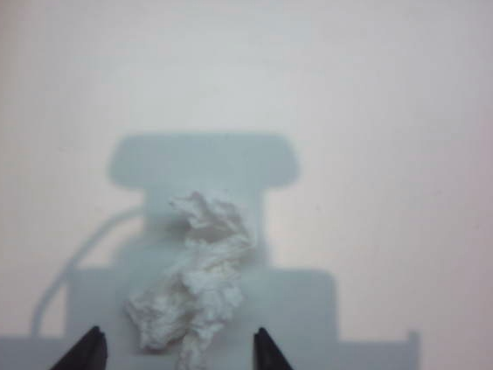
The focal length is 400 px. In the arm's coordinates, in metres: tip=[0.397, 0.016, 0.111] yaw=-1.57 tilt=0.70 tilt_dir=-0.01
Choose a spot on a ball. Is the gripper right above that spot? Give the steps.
Ball: at (197, 281)
Spot straight below the gripper: (197, 301)
Offset right in the image ≈ 0.000 m
Offset up in the image ≈ 0.008 m
Image right, in the arm's axes = (cos(yaw), sin(yaw)) = (cos(-1.57), sin(-1.57)) = (0.001, -1.000)
Image up, in the arm's axes = (-sin(yaw), cos(yaw)) = (1.000, 0.001)
Move = offset right × image right + offset up × image up = 0.000 × (0.001, -1.000) + 0.008 × (1.000, 0.001) = (0.008, 0.000) m
New position = tip + move = (0.397, 0.016) + (0.008, 0.000) = (0.405, 0.016) m
Length of the move = √(0.008² + 0.000²) = 0.008 m
Lined up (within 0.02 m)? 0.008 < 0.02, so yes
